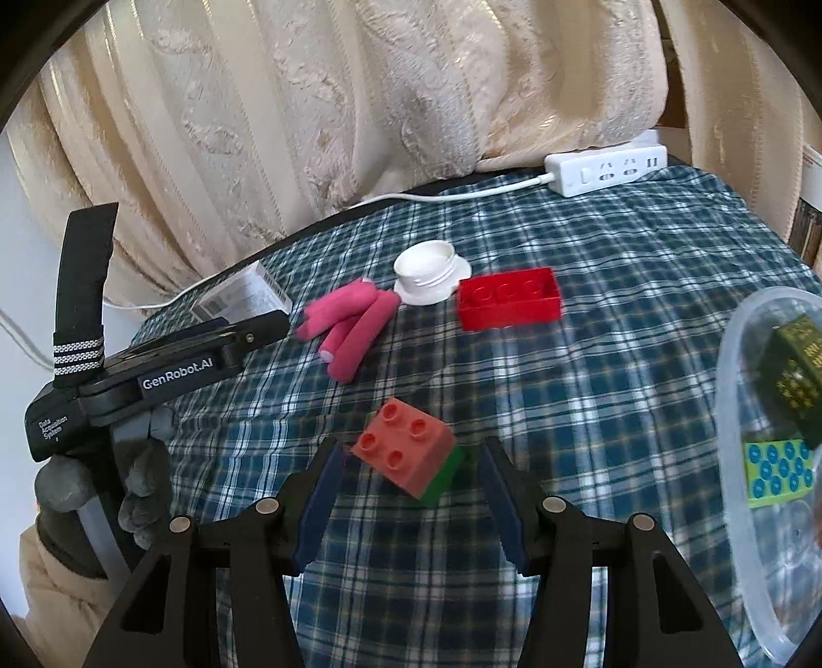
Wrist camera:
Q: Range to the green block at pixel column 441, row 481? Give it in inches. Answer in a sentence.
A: The depth of the green block at pixel column 441, row 481 is 5.4 inches.
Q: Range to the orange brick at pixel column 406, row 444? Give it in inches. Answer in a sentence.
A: The depth of the orange brick at pixel column 406, row 444 is 4.9 inches.
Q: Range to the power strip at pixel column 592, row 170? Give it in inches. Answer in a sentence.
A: The depth of the power strip at pixel column 592, row 170 is 9.9 inches.
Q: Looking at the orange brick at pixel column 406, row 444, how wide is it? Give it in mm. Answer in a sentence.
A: For the orange brick at pixel column 406, row 444, the width is 35 millimeters.
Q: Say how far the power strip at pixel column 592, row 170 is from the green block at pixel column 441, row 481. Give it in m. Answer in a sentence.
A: The distance from the power strip at pixel column 592, row 170 to the green block at pixel column 441, row 481 is 0.333 meters.
